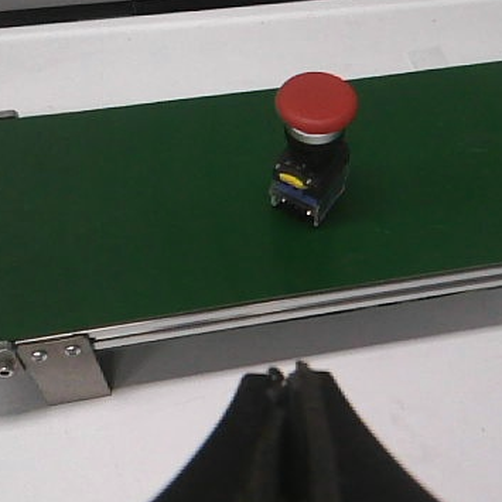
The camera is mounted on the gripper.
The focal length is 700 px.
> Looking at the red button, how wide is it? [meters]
0.038 m
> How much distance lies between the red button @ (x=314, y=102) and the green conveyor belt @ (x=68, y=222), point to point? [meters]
0.147 m
